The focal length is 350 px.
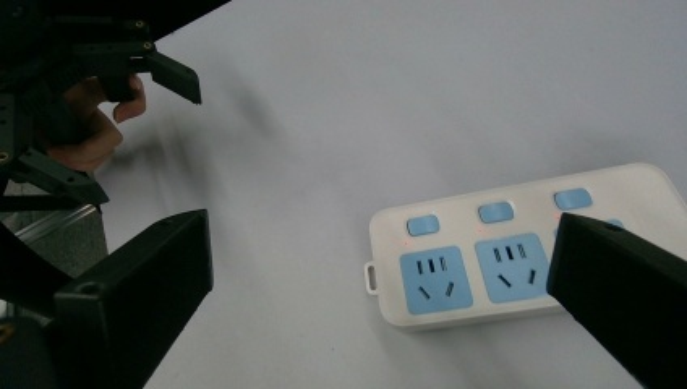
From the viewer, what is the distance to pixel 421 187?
252mm

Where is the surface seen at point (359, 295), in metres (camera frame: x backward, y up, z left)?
(-0.227, -0.065, -0.011)

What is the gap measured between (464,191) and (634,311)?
177mm

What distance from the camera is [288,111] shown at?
32.2 cm

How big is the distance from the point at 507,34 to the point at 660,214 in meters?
0.19

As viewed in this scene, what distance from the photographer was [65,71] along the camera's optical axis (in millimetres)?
226

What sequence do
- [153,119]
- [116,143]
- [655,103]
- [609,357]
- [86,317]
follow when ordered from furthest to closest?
[153,119]
[116,143]
[655,103]
[609,357]
[86,317]

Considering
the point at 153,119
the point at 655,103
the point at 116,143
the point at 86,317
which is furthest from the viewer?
the point at 153,119

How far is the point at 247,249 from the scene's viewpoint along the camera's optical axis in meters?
0.26

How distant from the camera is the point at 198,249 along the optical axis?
8.6cm

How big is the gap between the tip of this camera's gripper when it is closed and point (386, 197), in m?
0.14

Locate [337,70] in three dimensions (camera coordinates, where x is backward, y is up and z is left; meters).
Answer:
(-0.331, 0.118, 0.004)

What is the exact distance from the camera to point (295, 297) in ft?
0.78

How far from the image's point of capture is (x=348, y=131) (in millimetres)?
293

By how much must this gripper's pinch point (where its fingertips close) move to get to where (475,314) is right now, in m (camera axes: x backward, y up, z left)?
(-0.065, -0.052, -0.059)

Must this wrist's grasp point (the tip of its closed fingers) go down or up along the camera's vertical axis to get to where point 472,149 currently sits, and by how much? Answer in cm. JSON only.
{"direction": "up", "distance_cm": 4.2}

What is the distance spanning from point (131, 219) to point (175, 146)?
7.8 cm

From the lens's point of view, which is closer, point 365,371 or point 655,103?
point 365,371

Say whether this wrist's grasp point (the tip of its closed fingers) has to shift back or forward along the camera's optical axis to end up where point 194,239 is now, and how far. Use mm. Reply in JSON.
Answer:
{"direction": "back", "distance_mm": 28}

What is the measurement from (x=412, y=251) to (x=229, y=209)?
0.518 feet

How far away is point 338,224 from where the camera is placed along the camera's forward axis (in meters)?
0.26

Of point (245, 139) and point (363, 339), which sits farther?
point (245, 139)

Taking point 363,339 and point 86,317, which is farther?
point 363,339

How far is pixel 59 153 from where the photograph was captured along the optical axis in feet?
0.85

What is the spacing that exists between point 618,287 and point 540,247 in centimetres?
12.2

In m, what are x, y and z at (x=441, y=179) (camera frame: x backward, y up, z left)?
(-0.252, 0.012, -0.071)

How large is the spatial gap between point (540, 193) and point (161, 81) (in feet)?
0.87
